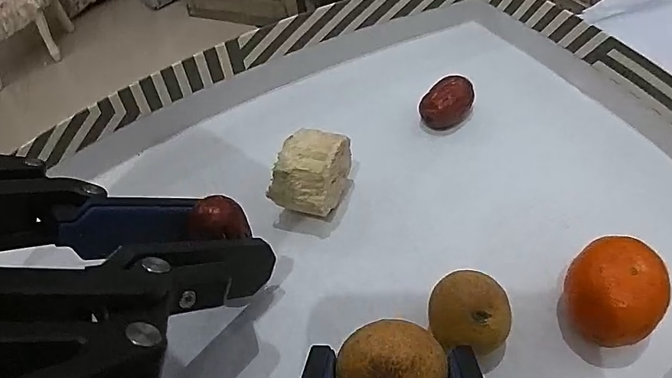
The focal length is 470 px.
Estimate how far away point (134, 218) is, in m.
0.13
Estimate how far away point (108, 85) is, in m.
1.77
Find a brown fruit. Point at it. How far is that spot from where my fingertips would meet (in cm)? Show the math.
Where the fingertips would meet: at (386, 373), depth ≈ 12.9 cm
Brown fruit: at (389, 367), depth ≈ 10.7 cm
Forward = object depth − fingertip depth = 10.7 − 12.9 = -2.2 cm
Right of the fingertips ≈ 0.0 cm
Down from the fingertips ≈ -0.8 cm
Straight-line distance = √(forward² + right² + down²) = √((-2.2)² + 0.0² + (-0.8)²) = 2.3 cm
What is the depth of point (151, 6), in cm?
219.7
